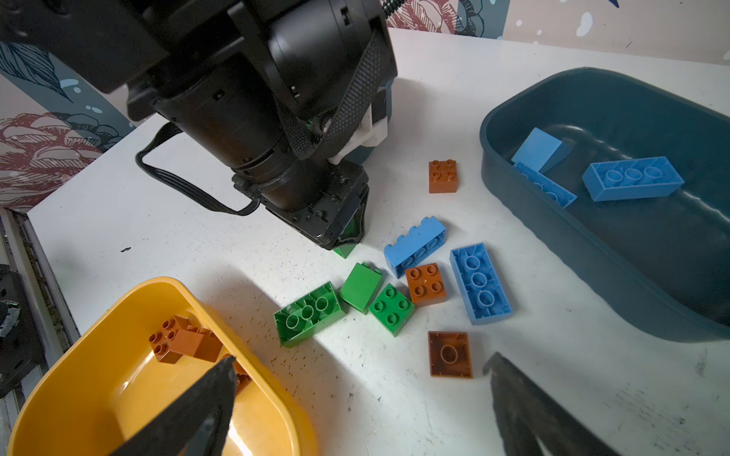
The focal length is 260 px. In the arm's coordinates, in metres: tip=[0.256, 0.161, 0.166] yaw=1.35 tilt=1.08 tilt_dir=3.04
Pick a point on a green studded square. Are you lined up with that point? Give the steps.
Green studded square: pixel (361, 287)
Going straight down, the gripper lands at: (399, 392)
Gap right in the picture ~ -0.029 m
Gap up in the picture ~ 0.085 m
Picture right, in the arm's axes = (cos(yaw), sin(yaw)) = (cos(1.35), sin(1.35)) = (0.219, 0.976)
Picture up, in the arm's axes = (-sin(yaw), cos(yaw)) = (-0.976, 0.219)
Move = gap right * picture right + gap up * picture up = -0.029 * (0.219, 0.976) + 0.085 * (-0.976, 0.219) = (-0.089, -0.010) m
Target = tip + move = (0.256, 0.161) + (-0.089, -0.010) = (0.167, 0.151) m
Distance to move = sqrt((-0.089)**2 + (-0.010)**2) = 0.090 m
Lined up (within 0.02 m)? 0.090 >= 0.02, so no
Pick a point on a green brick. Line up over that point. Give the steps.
Green brick: pixel (315, 311)
Going straight down, the gripper lands at: (399, 392)
Gap right in the picture ~ -0.075 m
Gap up in the picture ~ 0.065 m
Picture right, in the arm's axes = (cos(yaw), sin(yaw)) = (cos(1.35), sin(1.35)) = (0.219, 0.976)
Picture up, in the arm's axes = (-sin(yaw), cos(yaw)) = (-0.976, 0.219)
Move = gap right * picture right + gap up * picture up = -0.075 * (0.219, 0.976) + 0.065 * (-0.976, 0.219) = (-0.080, -0.059) m
Target = tip + move = (0.256, 0.161) + (-0.080, -0.059) = (0.176, 0.102) m
Distance to move = sqrt((-0.080)**2 + (-0.059)**2) = 0.099 m
Already lined up (within 0.02 m)? 0.099 >= 0.02, so no
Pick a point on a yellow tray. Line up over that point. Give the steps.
Yellow tray: pixel (107, 388)
Going straight down, the gripper lands at: (399, 392)
Gap right in the picture ~ -0.295 m
Gap up in the picture ~ 0.008 m
Picture right, in the arm's axes = (cos(yaw), sin(yaw)) = (cos(1.35), sin(1.35)) = (0.219, 0.976)
Picture up, in the arm's axes = (-sin(yaw), cos(yaw)) = (-0.976, 0.219)
Move = gap right * picture right + gap up * picture up = -0.295 * (0.219, 0.976) + 0.008 * (-0.976, 0.219) = (-0.072, -0.286) m
Target = tip + move = (0.256, 0.161) + (-0.072, -0.286) = (0.184, -0.125) m
Distance to move = sqrt((-0.072)**2 + (-0.286)**2) = 0.295 m
Already lined up (within 0.02 m)? 0.295 >= 0.02, so no
